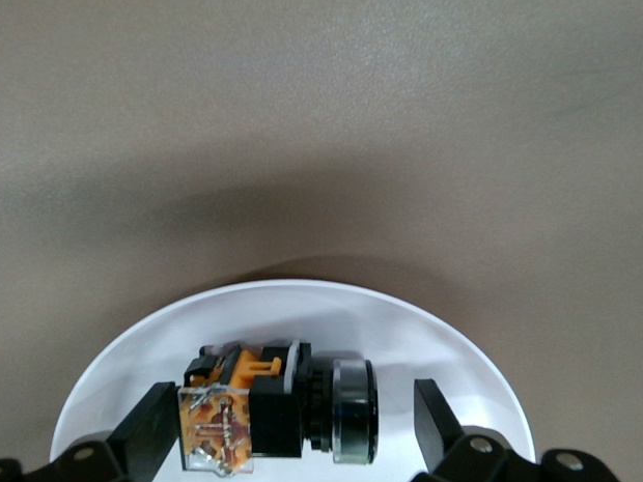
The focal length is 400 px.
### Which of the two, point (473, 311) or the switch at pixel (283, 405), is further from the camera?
I think point (473, 311).

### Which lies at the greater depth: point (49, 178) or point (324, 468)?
Point (324, 468) sits farther back.

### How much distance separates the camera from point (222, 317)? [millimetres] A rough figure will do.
144 millimetres.

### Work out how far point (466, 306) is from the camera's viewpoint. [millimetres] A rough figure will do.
The camera is 155 millimetres from point (466, 306).

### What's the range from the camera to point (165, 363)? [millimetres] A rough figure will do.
Roughly 150 millimetres.

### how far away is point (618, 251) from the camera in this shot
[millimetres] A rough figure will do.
150 millimetres.

